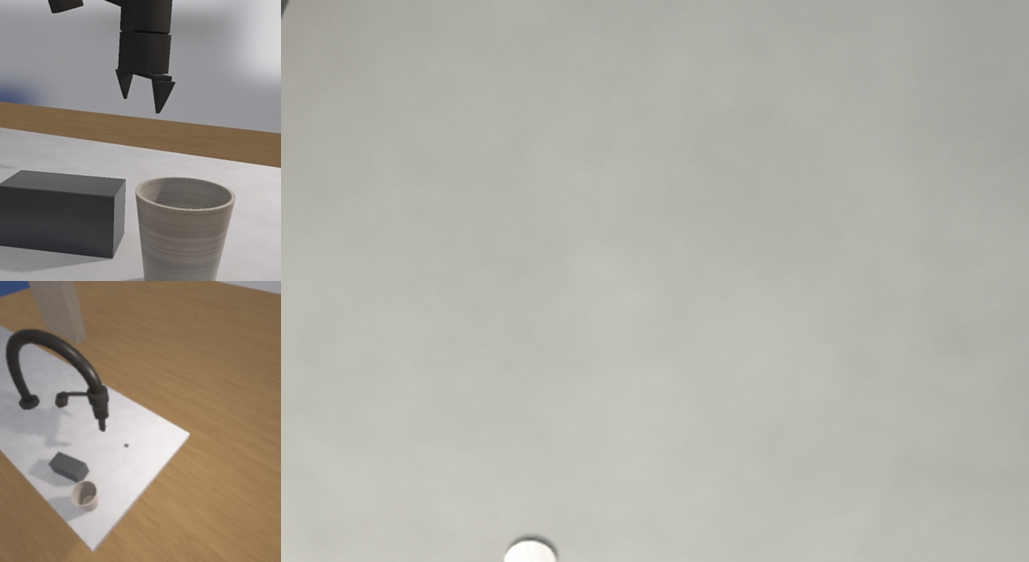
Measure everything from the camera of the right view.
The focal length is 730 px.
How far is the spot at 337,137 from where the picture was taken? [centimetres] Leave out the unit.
22.8

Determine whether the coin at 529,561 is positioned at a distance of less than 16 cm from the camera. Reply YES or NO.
NO.

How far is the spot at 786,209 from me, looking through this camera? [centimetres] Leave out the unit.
24.4

